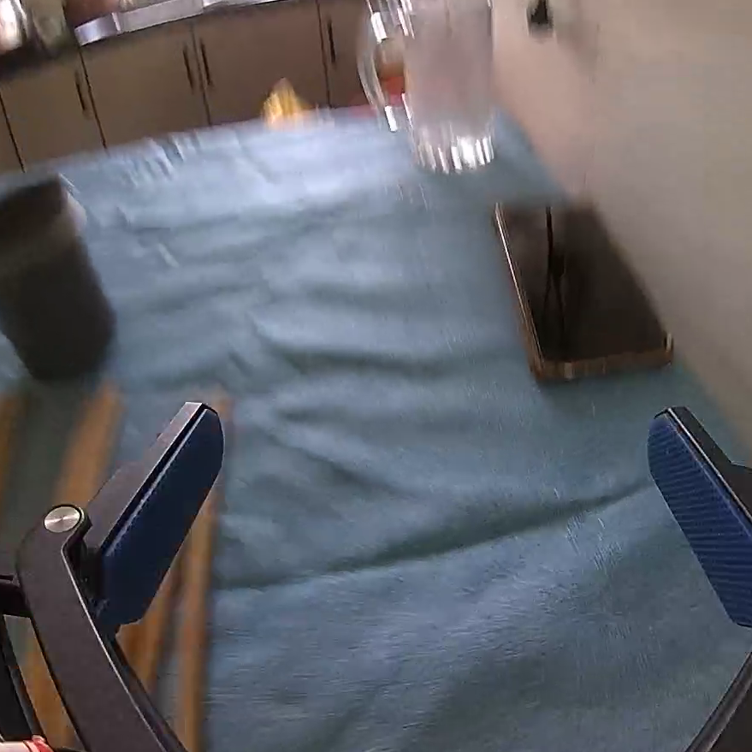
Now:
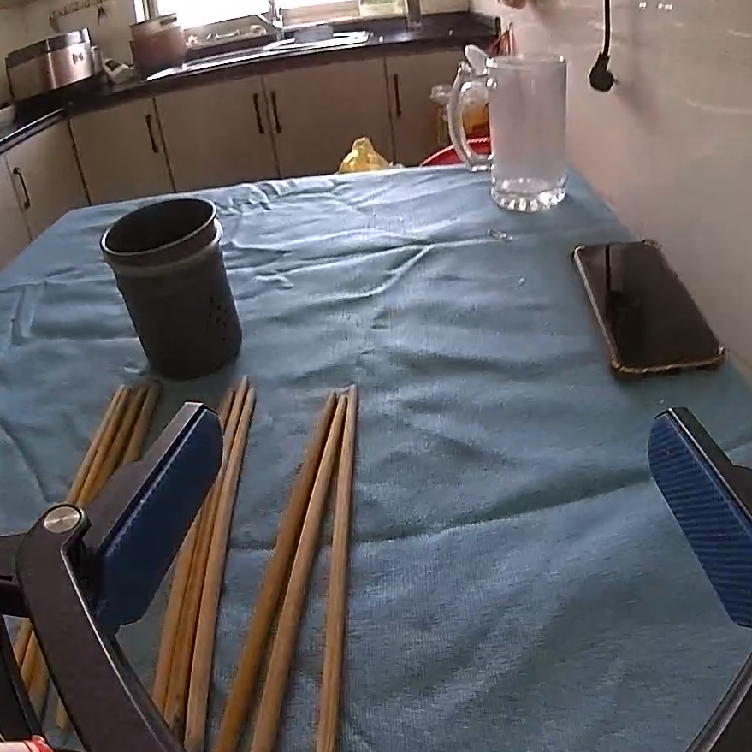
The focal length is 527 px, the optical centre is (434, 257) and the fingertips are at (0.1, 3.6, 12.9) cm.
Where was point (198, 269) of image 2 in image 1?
[62, 261]
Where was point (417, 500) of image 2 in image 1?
[286, 539]
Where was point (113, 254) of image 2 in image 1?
out of view
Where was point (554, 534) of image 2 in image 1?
[449, 589]
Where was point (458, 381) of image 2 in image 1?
[346, 384]
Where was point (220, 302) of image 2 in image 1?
[87, 295]
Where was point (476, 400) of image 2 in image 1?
[365, 409]
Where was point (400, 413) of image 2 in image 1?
[275, 425]
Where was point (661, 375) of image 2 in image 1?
[595, 372]
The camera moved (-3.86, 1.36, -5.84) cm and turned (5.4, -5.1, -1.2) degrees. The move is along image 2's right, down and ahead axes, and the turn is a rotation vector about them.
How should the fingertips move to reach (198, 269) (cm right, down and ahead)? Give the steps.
Same point in image 1: (62, 261)
Lens distortion: too large to triangulate
Estimated depth ≈ 30.0 cm
Right of the camera ≈ -14.5 cm
Down from the camera ≈ 0.8 cm
From the fingertips = (right, down, depth) - fingertips = (-14.5, 0.8, 30.0) - (0.1, 3.6, 12.9) = (-14.6, -2.8, 17.1) cm
Between the fingers? no
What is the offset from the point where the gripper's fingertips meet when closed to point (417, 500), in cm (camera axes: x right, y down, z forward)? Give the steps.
Same point in image 1: (286, 539)
Lens distortion: too large to triangulate
Estimated depth ≈ 23.9 cm
Right of the camera ≈ -0.8 cm
Down from the camera ≈ 11.9 cm
From the fingertips = (right, down, depth) - fingertips = (-0.8, 11.9, 23.9) - (0.1, 3.6, 12.9) = (-0.9, 8.3, 11.0) cm
Between the fingers? no
